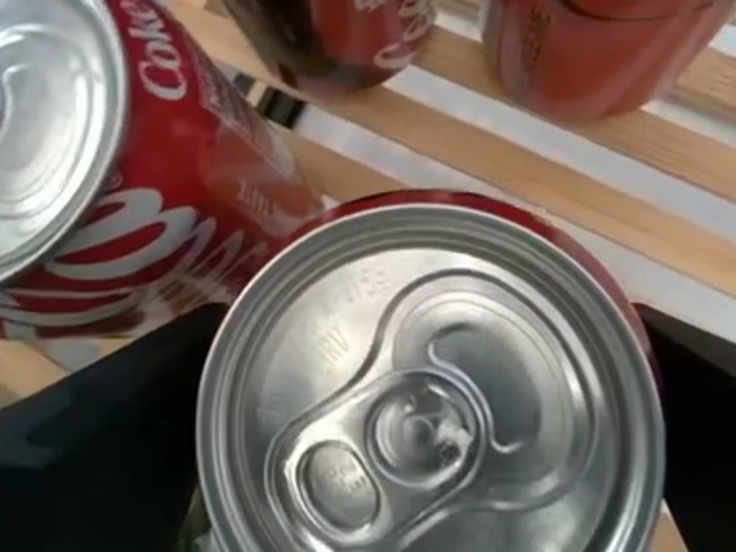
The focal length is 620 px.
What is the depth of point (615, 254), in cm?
19.3
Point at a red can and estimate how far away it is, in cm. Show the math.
Location: (434, 393)
Edges: (200, 380), (660, 380)
Size in the image = 660 - 200 = 460 px
True size ≈ 5.3 cm
Distance = focal length · true size / size in the image = 620 · 5.3 / 460 = 7.1 cm
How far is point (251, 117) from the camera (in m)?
0.125
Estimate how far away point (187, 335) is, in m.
0.092
